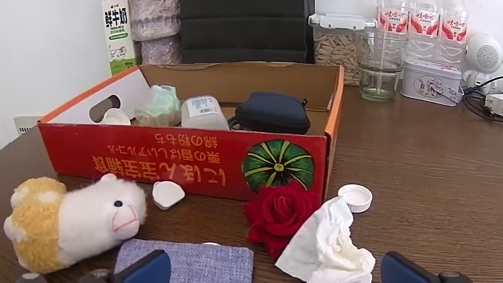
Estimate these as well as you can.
the small white lid grasp width: 28 mm
the ribbed white cap z-depth: 277 mm
the red cardboard box distance from lens: 278 mm
the milk carton range from camera: 633 mm
